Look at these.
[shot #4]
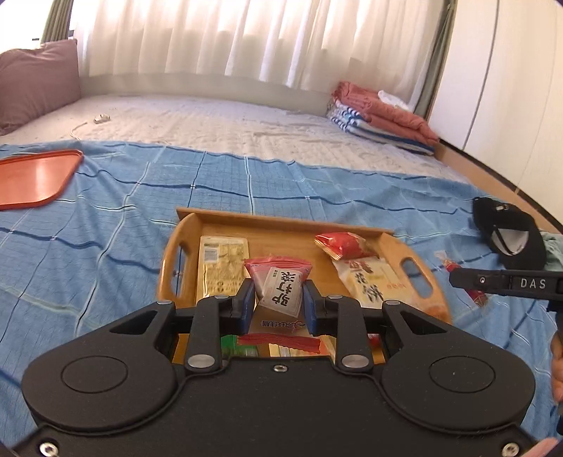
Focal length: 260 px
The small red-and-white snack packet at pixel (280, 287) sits 14.4 cm from the camera.
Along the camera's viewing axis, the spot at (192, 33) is 107.9 cm out.
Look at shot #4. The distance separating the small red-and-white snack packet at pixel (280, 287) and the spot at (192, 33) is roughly 147.6 cm.
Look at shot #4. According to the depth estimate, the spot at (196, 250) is 32.6 cm from the camera.
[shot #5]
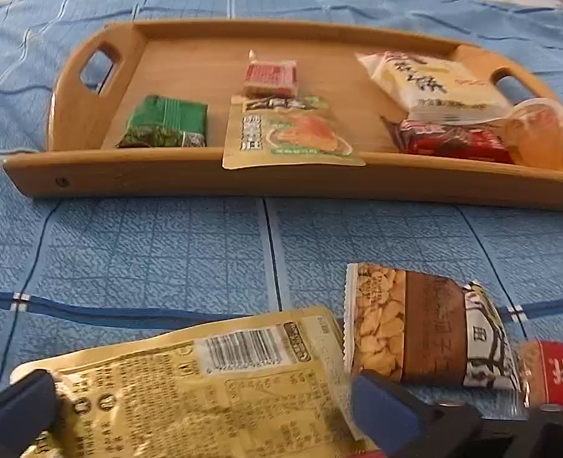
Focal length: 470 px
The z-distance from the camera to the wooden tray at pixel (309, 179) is 22.8 cm.
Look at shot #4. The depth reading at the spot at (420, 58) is 131.5 cm.
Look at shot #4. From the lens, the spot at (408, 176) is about 82.0 cm away.
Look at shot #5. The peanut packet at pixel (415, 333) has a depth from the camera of 16.3 cm.
